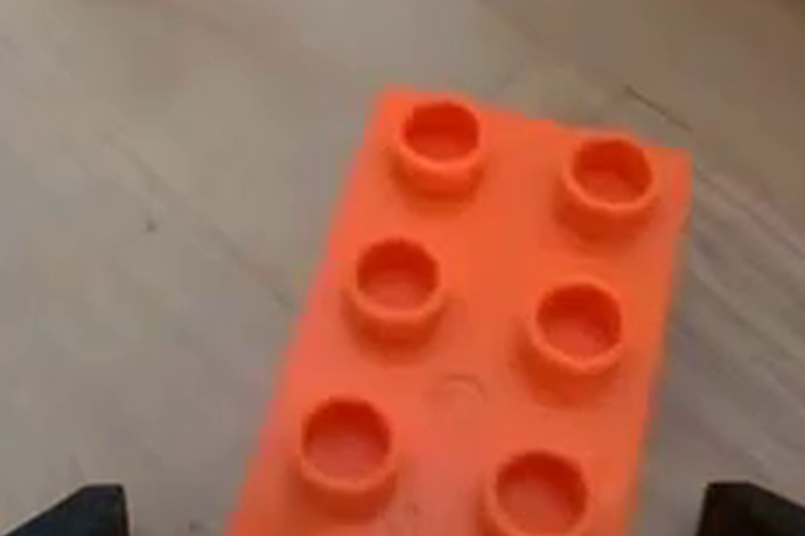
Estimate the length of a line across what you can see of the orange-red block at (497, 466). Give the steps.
Real span ≈ 2.8 cm
Edges: (273, 400), (632, 506)
Apparent span = sqrt((632 - 273)^2 + (506 - 400)^2) = 374 px
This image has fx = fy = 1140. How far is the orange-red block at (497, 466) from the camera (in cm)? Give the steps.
Depth = focal length * real span / apparent span = 1140 * 2.8 / 374 = 8.5 cm
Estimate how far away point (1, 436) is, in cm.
10.5
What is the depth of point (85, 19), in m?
0.12
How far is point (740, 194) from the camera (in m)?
0.12
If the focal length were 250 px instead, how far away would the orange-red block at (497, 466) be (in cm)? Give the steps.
Depth = focal length * real span / apparent span = 250 * 2.8 / 374 = 1.9 cm
